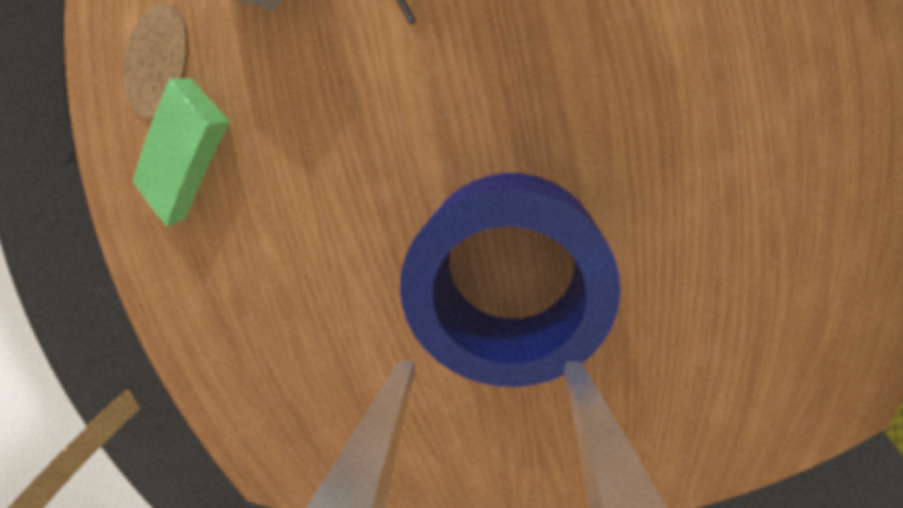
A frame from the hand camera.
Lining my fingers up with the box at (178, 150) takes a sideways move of 8.5 in left.
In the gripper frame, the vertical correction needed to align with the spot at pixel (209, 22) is 6.7 in up.
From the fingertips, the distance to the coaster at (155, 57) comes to 13.0 in.
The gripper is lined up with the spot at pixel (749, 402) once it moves 8.8 in right and 4.8 in down.
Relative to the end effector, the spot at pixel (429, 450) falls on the left.
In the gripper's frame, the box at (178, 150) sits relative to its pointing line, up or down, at 3.2 in up.
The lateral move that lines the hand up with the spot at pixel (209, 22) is 7.9 in left.
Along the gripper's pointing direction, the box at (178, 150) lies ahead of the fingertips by 3.7 in.
